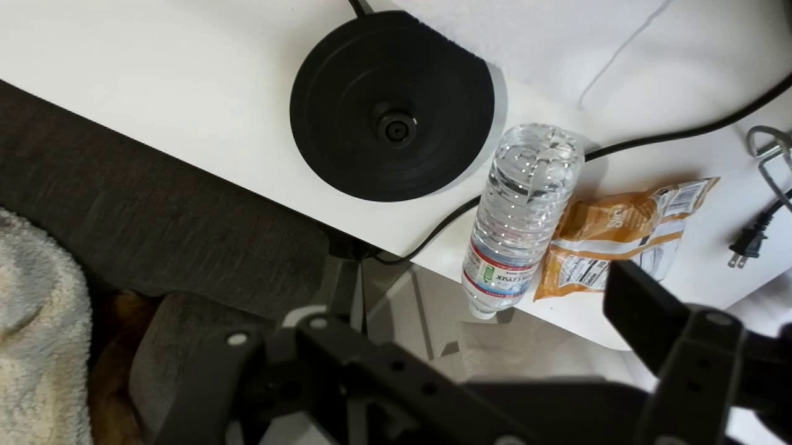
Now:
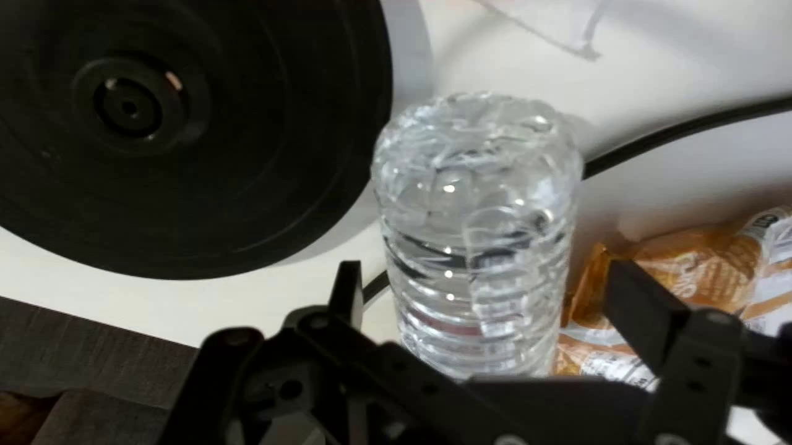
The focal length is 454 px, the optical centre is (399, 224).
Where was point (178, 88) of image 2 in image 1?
[415, 123]
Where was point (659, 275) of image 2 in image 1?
[603, 214]
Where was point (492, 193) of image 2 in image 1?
[532, 172]
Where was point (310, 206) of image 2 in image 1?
[445, 171]
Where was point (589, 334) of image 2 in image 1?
[567, 243]
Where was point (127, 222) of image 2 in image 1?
[366, 173]
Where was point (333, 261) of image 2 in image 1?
[442, 198]
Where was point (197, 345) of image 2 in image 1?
[363, 238]
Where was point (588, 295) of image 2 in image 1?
[568, 223]
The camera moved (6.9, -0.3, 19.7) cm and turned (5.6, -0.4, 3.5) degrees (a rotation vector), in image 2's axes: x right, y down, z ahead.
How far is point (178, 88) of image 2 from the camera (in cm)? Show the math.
Same point in image 1: (415, 123)
Lens distortion: small
With the camera's turn undone = (415, 123) rotated by (-5.6, 0.4, -3.5) degrees = (413, 168)
Parallax in x = 413 - 178 = 235 px
Pixels from centre = 413 - 399 = 14 px
Depth = (focal length × move right - pixels from centre × move ahead) / parallax = (454 × 6.9 - 14 × 19.7) / 235 = (3132.6 - 275.8) / 235 = 2856.8 / 235 = 12.2 cm
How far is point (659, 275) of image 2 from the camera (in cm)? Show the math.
Same point in image 1: (603, 214)
Lens distortion: small
With the camera's turn undone = (603, 214) rotated by (-5.6, 0.4, -3.5) degrees = (607, 246)
Parallax in x = 607 - 659 = -52 px
Pixels from centre = 607 - 399 = 208 px
Depth = (focal length × move right - pixels from centre × move ahead) / parallax = (454 × 6.9 - 208 × 19.7) / (-52) = (3132.6 - 4097.6) / (-52) = -965 / (-52) = 18.6 cm
